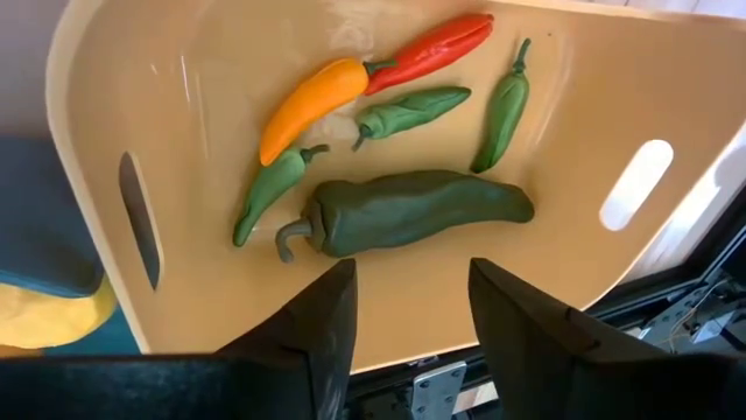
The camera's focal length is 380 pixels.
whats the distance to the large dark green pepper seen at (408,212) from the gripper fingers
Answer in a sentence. Distance from the claw tips to the large dark green pepper seen at (408,212) is estimated at 7 centimetres.
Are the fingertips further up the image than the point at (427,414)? Yes.
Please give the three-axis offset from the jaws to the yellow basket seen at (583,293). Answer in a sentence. Measured from the fingertips in the gripper frame, the yellow basket seen at (583,293) lies 9 centimetres right, 5 centimetres down and 7 centimetres forward.
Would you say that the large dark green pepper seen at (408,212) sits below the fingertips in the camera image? No.
